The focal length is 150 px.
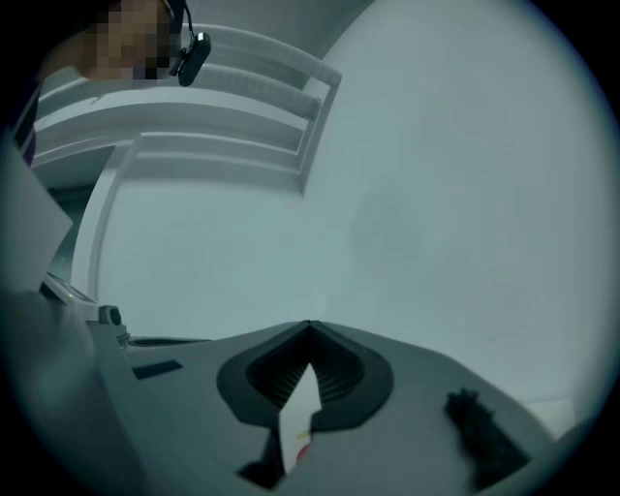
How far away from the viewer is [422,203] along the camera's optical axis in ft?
0.900

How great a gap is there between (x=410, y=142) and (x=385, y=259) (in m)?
0.310

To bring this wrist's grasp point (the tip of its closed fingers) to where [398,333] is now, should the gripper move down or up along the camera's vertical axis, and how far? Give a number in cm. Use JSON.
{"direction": "down", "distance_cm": 17.5}

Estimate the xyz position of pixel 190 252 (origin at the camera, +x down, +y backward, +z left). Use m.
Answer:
(0.020, -0.440, 0.433)

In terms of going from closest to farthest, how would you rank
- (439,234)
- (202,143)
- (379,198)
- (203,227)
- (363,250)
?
(439,234), (379,198), (363,250), (203,227), (202,143)

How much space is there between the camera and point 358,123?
0.410m

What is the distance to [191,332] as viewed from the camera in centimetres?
37.1

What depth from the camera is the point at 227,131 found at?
62.9cm

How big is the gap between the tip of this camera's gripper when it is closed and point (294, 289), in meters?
0.524

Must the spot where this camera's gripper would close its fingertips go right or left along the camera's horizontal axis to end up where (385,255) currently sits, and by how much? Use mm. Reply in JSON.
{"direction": "right", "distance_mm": 206}

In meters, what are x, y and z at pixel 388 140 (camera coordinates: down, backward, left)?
(-0.295, -0.326, -0.218)

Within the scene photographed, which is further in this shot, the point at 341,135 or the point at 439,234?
the point at 341,135

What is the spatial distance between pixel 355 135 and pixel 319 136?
0.907ft

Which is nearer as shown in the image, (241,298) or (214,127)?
(241,298)

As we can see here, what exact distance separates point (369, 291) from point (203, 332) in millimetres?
566

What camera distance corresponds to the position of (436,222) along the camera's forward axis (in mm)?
251

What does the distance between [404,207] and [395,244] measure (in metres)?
0.094

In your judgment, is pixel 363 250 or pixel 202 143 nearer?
pixel 363 250

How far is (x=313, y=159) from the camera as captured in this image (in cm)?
68.1

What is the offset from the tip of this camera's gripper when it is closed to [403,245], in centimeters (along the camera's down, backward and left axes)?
(-5.6, -21.4, -23.3)

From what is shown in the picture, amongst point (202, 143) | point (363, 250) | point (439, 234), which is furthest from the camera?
point (202, 143)

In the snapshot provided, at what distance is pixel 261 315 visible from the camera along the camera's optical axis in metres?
0.511

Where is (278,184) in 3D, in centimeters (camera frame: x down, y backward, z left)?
(-32.4, -71.7, 16.7)

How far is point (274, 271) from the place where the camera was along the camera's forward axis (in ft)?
1.919

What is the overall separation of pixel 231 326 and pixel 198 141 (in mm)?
880

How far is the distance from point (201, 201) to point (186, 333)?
1.650ft

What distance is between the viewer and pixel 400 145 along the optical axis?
0.299m
